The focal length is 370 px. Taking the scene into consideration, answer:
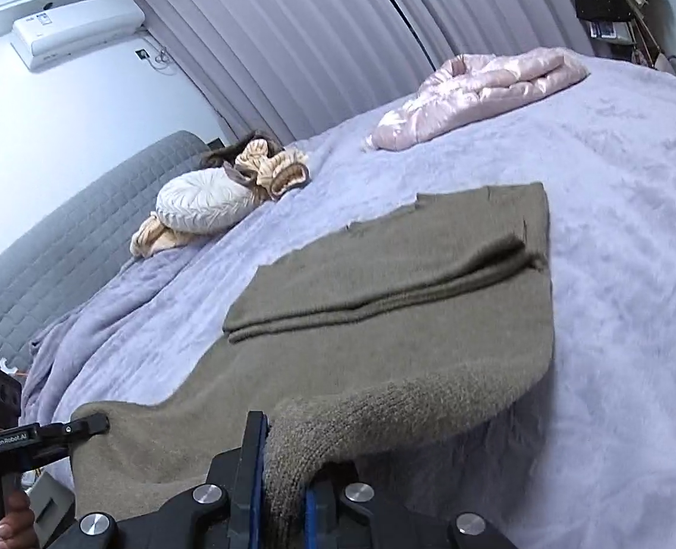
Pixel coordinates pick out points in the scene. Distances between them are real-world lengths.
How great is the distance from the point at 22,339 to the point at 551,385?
57.87 inches

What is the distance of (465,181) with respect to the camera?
49.7 centimetres

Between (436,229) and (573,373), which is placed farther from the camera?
(436,229)

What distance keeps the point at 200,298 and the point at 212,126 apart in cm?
210.0

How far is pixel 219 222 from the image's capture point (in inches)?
42.61

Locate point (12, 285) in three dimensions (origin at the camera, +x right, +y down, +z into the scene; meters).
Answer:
(-1.214, -0.013, 0.984)

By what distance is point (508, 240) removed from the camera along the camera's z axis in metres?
0.29

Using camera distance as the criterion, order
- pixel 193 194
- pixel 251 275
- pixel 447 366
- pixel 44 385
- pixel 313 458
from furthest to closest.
pixel 193 194, pixel 44 385, pixel 251 275, pixel 447 366, pixel 313 458

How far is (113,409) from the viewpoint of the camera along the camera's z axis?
28.0cm

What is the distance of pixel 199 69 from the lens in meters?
2.16

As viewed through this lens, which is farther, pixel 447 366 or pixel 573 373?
pixel 447 366

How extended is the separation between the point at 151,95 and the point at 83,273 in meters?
1.40

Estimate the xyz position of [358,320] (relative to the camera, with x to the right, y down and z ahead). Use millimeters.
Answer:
(20, 45, 354)

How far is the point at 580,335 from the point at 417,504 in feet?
0.49

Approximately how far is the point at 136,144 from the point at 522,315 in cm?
214.5

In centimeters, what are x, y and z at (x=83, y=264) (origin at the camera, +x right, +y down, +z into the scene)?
(-101.3, -7.7, 122.4)

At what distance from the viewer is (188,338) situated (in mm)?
557

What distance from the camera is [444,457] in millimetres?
183

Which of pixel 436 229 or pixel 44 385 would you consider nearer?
pixel 436 229

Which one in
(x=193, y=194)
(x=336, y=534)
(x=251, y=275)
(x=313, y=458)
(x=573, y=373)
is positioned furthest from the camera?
(x=193, y=194)

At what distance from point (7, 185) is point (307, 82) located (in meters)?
1.68

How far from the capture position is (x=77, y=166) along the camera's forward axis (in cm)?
144.5

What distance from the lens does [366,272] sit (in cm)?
41.4
